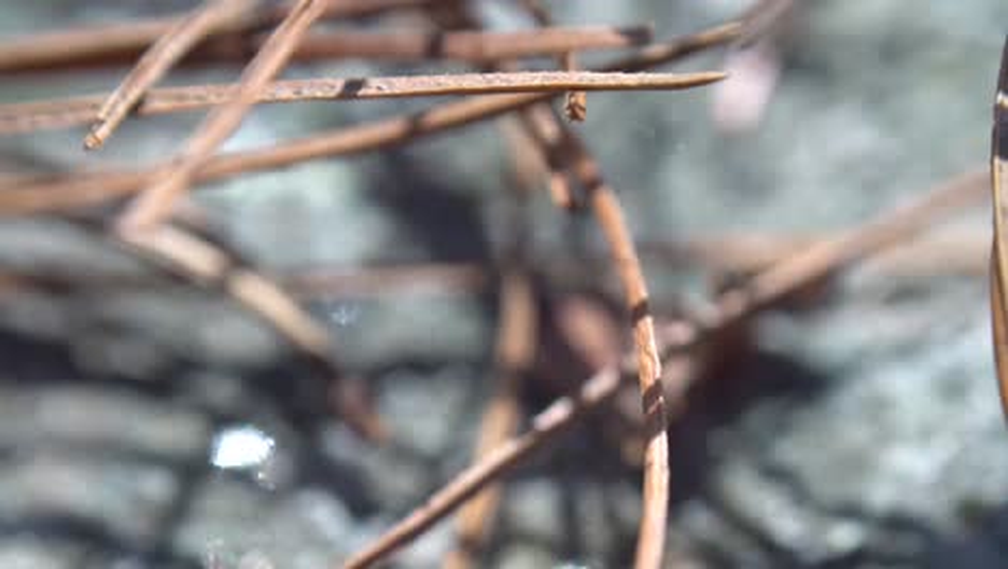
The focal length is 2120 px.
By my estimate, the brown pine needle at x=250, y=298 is 89 mm from the camera.
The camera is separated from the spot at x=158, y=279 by 92 mm.
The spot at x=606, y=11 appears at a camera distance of 105 mm.
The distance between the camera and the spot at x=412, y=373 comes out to 90 mm.
